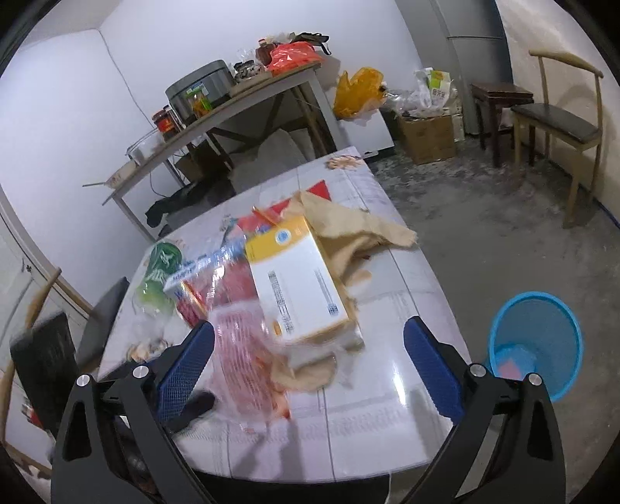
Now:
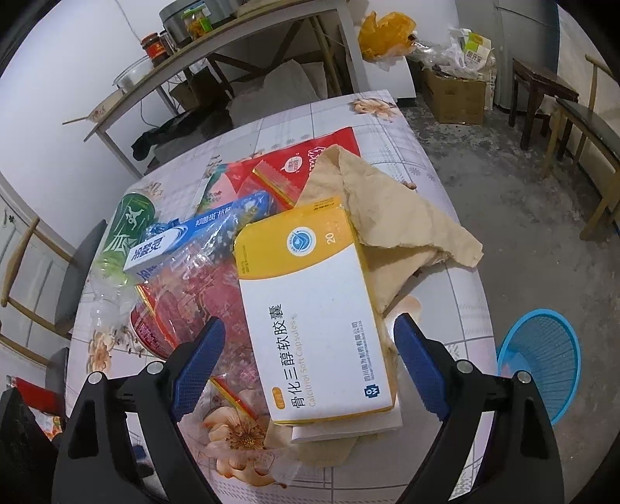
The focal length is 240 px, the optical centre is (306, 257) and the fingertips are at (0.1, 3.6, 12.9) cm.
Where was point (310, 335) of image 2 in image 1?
[292, 283]
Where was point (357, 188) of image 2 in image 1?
[313, 209]
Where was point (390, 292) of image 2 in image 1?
[343, 264]
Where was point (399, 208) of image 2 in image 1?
[340, 216]
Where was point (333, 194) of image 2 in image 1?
[299, 214]
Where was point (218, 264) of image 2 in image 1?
[237, 261]
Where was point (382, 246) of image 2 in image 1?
[331, 237]
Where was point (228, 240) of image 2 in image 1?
[243, 248]
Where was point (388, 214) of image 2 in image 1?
[333, 221]
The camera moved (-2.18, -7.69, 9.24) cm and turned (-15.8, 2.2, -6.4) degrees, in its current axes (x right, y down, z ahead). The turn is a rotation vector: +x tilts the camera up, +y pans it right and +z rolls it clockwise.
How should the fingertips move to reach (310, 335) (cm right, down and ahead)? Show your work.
In image 1: (292, 283)
Lens distortion: small
With the camera's turn undone = (292, 283) rotated by (15.8, -2.2, 6.4) degrees = (283, 214)
Parallax in y = 214 - 335 = -121 px
Pixels from centre = 214 - 257 = -43 px
Depth = (focal length × move down - pixels from centre × move ahead) / parallax = (240 × (-7.69) - (-43) × 9.24) / (-121) = (-1845.6 - (-397.32)) / (-121) = -1448.28 / (-121) = 12.0 cm
Right of the camera ≈ 0.2 cm
Down from the camera ≈ 4.1 cm
From the fingertips = (right, down, depth) - fingertips = (0.2, 4.1, 12.0) - (0.1, 3.6, 12.9) = (0.1, 0.5, -0.9) cm
If I closed now, would that point be between the fingertips? yes
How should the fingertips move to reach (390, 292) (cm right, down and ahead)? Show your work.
In image 1: (343, 264)
Lens distortion: small
With the camera's turn undone = (343, 264) rotated by (15.8, -2.2, 6.4) degrees = (337, 201)
Parallax in y = 201 - 292 = -91 px
Pixels from centre = 201 - 257 = -56 px
Depth = (focal length × move down - pixels from centre × move ahead) / parallax = (240 × (-7.69) - (-56) × 9.24) / (-91) = (-1845.6 - (-517.44)) / (-91) = -1328.16 / (-91) = 14.6 cm
Right of the camera ≈ 5.4 cm
Down from the camera ≈ 2.3 cm
From the fingertips = (right, down, depth) - fingertips = (5.4, 2.3, 14.6) - (0.1, 3.6, 12.9) = (5.3, -1.3, 1.7) cm
If I closed now, would that point be between the fingertips? no
